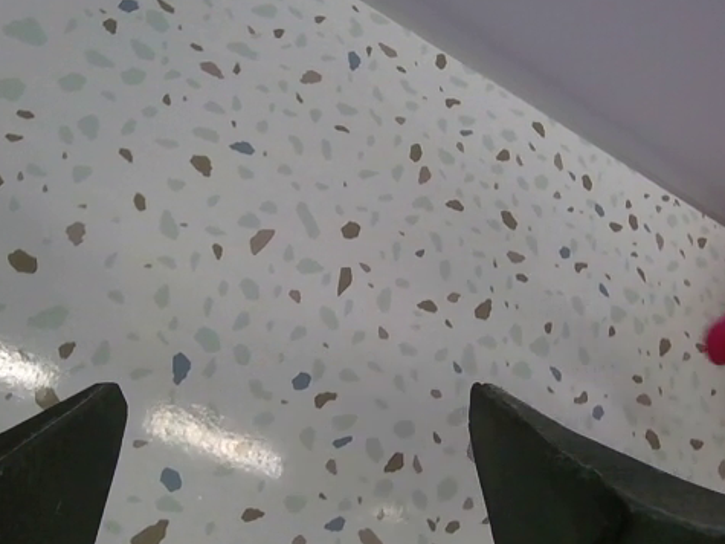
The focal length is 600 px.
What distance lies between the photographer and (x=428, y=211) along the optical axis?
1.776 ft

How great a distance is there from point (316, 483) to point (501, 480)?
12.50 inches

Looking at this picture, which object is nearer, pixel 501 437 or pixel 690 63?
pixel 501 437

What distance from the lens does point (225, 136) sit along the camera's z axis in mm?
472

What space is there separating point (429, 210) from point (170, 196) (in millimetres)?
229

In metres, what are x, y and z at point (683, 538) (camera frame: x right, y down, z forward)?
(0.034, 0.028, 0.063)

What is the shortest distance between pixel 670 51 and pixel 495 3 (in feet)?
0.575

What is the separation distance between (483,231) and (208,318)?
0.901 ft

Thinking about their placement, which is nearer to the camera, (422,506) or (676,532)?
(676,532)

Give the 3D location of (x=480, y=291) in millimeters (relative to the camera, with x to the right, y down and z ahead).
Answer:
(104, 18, 539)

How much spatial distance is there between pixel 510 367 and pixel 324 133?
26.0cm

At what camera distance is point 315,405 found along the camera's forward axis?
0.434 meters

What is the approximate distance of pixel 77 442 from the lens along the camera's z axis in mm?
114

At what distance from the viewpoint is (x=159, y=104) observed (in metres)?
0.456

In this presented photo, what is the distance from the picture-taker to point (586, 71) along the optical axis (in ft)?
2.085

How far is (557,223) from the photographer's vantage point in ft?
2.011

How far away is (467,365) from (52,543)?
430 millimetres

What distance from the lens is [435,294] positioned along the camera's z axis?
516 mm

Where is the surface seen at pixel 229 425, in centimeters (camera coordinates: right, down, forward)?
(-9.1, 10.6, 40.1)

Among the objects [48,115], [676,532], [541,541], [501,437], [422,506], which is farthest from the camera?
[422,506]

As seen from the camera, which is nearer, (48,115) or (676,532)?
(676,532)

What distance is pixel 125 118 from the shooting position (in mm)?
439

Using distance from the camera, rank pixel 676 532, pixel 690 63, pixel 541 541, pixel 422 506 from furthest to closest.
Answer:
pixel 690 63
pixel 422 506
pixel 541 541
pixel 676 532
